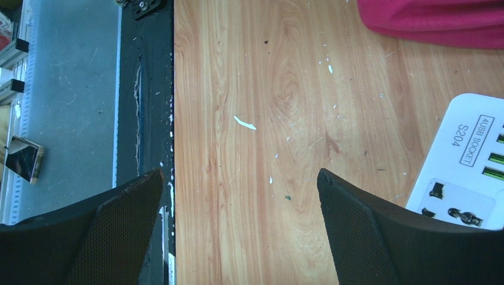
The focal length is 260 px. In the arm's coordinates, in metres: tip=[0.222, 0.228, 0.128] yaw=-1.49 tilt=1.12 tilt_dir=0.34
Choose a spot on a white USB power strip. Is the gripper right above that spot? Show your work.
White USB power strip: pixel (469, 166)
Where the gripper would land: (298, 181)
Gap right in the image ≈ 0.125 m
Gap up in the image ≈ 0.007 m
Image right, in the arm's axes = (cos(yaw), sin(yaw)) = (cos(-1.49), sin(-1.49)) = (0.081, -0.997)
Image up, in the arm's axes = (-sin(yaw), cos(yaw)) = (0.997, 0.081)
Move = gap right × image right + gap up × image up = 0.125 × (0.081, -0.997) + 0.007 × (0.997, 0.081) = (0.017, -0.124) m
Target = tip + move = (0.222, 0.228) + (0.017, -0.124) = (0.239, 0.104) m
Distance to move = √(0.017² + (-0.124)²) = 0.125 m
Lined up (within 0.02 m)? 0.125 ≥ 0.02, so no
